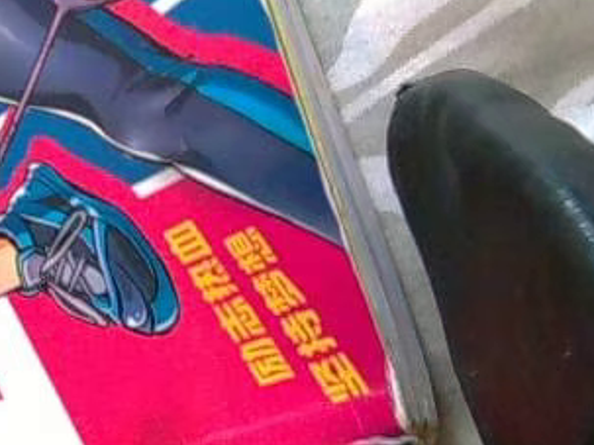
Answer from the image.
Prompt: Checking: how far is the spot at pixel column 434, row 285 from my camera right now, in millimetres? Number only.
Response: 101

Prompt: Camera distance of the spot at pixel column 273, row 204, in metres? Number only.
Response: 0.11

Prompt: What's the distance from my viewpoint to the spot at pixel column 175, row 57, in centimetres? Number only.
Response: 12

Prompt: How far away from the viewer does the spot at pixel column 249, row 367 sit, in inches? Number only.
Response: 4

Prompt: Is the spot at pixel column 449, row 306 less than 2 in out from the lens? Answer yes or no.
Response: No.

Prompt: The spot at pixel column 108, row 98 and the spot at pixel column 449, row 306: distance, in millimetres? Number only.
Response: 65

